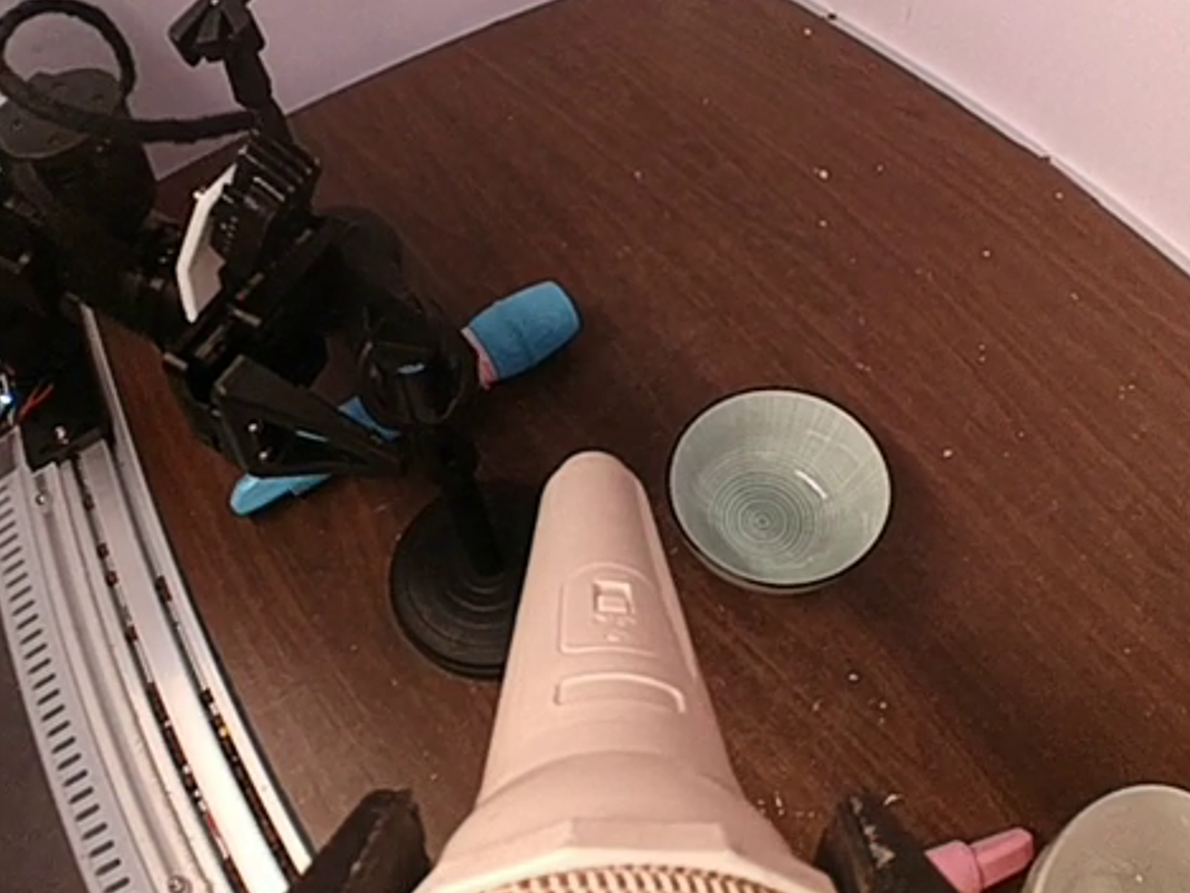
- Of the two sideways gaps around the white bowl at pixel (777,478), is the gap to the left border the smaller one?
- no
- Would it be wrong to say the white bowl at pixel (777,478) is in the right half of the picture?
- no
